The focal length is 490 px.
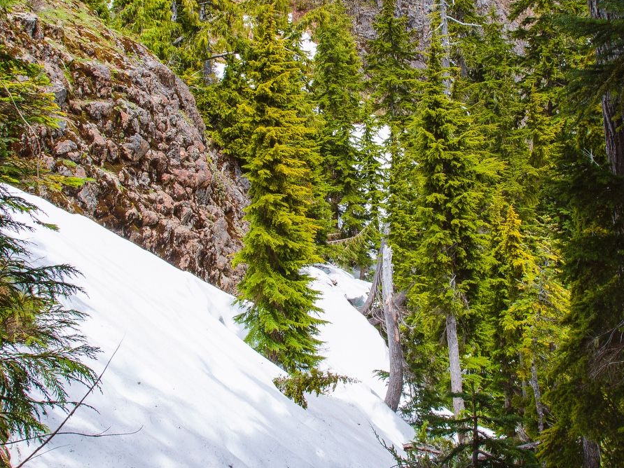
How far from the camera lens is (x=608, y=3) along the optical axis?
252 centimetres

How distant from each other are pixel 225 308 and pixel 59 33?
25.6 feet

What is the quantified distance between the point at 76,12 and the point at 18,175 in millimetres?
12744

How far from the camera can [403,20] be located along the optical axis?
20.7 m

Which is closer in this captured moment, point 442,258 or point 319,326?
point 442,258

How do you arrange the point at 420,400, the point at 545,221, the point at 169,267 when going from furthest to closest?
the point at 545,221 → the point at 169,267 → the point at 420,400

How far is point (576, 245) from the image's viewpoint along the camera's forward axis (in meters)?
3.96

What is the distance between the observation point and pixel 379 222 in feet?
68.4

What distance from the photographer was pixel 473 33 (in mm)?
22643

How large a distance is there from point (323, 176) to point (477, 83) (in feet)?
30.6

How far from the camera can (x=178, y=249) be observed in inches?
563

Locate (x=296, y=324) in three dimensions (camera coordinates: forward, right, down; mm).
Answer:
(12966, -322, 2253)

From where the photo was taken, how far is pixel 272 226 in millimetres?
13256

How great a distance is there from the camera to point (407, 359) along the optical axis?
56.3ft

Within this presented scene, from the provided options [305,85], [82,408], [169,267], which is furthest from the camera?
[305,85]

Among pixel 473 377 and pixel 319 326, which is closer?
pixel 473 377

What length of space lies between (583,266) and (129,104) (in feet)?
40.1

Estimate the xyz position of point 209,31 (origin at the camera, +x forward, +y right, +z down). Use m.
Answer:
(19.43, -3.98, -8.05)

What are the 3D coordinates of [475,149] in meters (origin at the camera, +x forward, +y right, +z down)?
(14.95, 5.22, -2.68)

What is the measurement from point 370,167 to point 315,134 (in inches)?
131

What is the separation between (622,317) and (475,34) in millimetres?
21757

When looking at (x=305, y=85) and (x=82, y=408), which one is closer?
(x=82, y=408)

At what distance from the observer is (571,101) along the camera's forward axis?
3.08m
